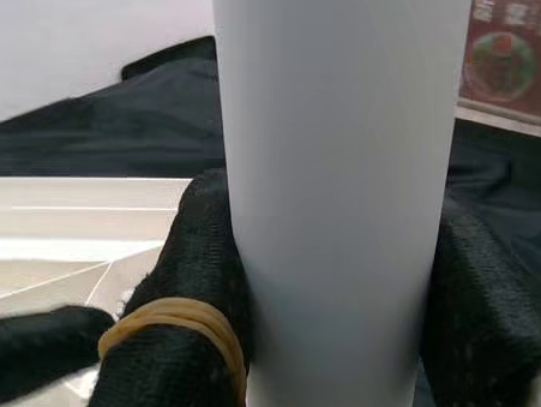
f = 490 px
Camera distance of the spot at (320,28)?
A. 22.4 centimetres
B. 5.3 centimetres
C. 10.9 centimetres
B
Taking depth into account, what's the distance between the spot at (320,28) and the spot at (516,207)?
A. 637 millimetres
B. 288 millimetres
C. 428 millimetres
C
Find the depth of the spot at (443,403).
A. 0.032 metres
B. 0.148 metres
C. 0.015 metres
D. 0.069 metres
D
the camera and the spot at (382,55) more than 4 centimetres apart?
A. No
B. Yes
B
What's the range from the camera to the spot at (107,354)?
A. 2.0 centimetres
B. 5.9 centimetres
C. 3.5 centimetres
B
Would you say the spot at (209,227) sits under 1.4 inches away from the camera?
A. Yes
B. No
B
